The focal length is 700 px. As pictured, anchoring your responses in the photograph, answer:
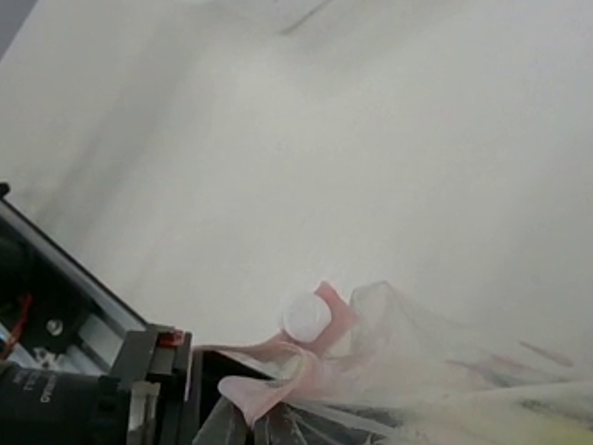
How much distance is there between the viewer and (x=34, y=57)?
2.410 ft

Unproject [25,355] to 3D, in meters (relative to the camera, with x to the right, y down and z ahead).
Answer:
(-0.230, 0.112, 0.575)

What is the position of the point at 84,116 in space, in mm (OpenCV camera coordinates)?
(-198, -98, 660)

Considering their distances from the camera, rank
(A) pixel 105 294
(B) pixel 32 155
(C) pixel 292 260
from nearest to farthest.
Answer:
1. (C) pixel 292 260
2. (A) pixel 105 294
3. (B) pixel 32 155

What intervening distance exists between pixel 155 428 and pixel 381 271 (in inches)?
11.55

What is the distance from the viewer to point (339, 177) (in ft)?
1.63

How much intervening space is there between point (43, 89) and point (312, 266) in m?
0.38

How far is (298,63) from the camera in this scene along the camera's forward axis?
1.818ft

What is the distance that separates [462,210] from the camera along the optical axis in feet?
1.46

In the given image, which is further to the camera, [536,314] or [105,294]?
[105,294]

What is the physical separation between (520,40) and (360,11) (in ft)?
0.42

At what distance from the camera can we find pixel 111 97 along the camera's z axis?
0.65m

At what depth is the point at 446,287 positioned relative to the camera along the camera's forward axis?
0.43 m

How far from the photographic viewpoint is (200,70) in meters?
0.61

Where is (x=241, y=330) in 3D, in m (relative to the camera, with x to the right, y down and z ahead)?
(-0.039, 0.077, 0.489)

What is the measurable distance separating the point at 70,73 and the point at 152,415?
58.6cm

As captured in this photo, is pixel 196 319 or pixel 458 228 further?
pixel 196 319

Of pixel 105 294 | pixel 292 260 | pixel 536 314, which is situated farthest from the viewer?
pixel 105 294

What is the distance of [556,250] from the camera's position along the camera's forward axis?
406 mm

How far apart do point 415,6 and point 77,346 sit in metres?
0.37

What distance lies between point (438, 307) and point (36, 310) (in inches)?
13.62

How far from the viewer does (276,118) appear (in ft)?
1.79
